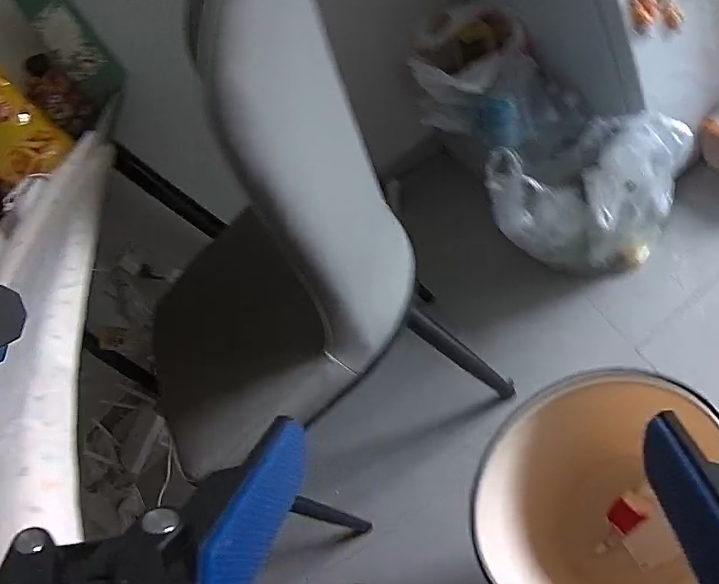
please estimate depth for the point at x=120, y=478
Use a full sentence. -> The distance between the camera and the point at x=120, y=478 comes out to 137.4cm.
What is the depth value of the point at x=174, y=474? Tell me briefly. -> The depth of the point at x=174, y=474 is 130.1cm.
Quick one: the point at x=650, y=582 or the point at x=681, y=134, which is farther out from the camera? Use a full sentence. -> In this photo, of the point at x=681, y=134 and the point at x=650, y=582, the more distant one is the point at x=681, y=134.
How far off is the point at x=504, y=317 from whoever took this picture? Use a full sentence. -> The point at x=504, y=317 has a depth from the camera of 97.6cm.
